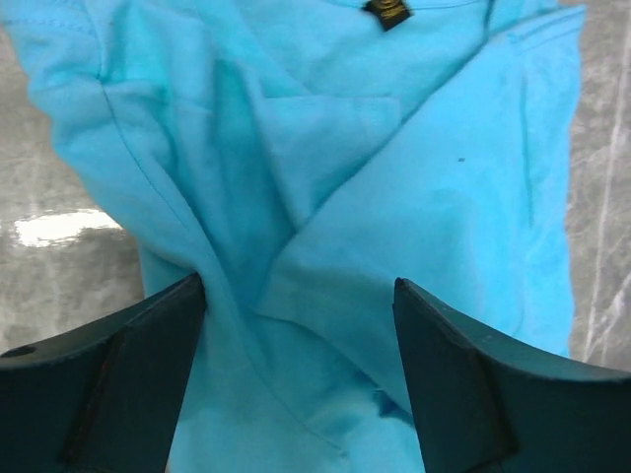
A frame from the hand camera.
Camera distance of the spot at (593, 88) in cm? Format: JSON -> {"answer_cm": 25.2}
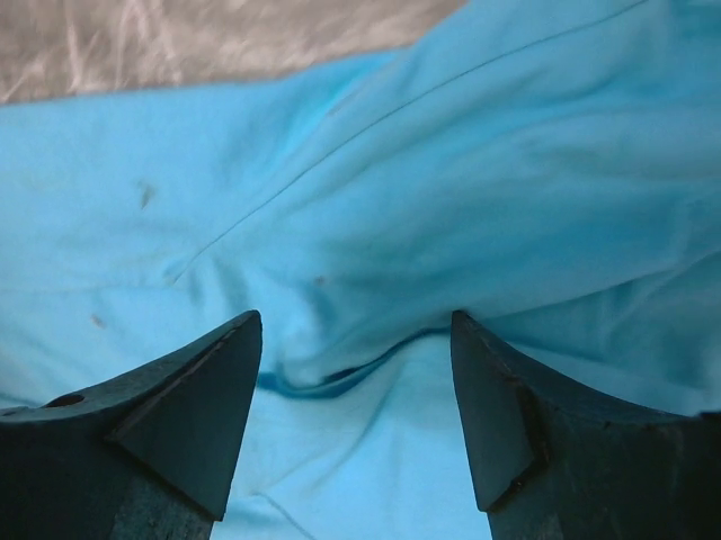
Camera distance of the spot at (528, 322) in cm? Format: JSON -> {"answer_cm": 15.6}
